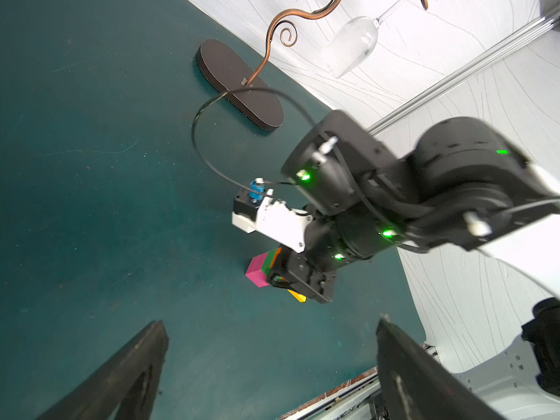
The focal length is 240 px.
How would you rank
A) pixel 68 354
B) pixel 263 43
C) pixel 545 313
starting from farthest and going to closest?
pixel 263 43 → pixel 545 313 → pixel 68 354

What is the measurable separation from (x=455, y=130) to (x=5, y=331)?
366mm

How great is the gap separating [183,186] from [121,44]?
22.0 cm

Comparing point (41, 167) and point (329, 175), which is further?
point (41, 167)

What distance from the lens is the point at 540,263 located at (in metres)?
0.142

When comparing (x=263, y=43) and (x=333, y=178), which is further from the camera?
(x=263, y=43)

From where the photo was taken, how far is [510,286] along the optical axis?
60.7 cm

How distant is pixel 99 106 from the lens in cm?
28.7

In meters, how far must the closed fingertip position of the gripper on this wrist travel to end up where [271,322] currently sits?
0.279

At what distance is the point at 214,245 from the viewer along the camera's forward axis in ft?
1.091

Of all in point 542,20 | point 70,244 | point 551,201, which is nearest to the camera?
point 551,201

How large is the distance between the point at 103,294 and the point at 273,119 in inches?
16.41

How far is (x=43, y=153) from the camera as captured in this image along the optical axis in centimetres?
23.4

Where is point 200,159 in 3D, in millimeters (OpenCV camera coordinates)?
(-126, -75, 363)

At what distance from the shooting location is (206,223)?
33.5 centimetres

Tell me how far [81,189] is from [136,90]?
0.161 m

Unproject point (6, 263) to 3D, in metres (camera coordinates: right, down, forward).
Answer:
(-0.233, 0.042, 0.195)

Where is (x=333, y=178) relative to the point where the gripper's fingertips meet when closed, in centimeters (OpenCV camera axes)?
(4.2, -7.0, 8.1)

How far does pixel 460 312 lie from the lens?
660 mm

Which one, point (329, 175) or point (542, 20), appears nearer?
point (329, 175)

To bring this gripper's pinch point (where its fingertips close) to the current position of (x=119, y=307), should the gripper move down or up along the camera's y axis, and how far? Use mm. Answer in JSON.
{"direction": "down", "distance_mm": 45}

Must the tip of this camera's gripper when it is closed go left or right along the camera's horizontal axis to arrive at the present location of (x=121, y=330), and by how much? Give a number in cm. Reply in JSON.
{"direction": "left", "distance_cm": 15.5}

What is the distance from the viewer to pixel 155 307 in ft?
0.850

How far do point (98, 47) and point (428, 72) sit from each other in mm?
867

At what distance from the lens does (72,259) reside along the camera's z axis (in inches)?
8.84

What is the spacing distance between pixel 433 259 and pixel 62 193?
2.777ft

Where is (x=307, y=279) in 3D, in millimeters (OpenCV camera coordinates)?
(29, 68, 251)
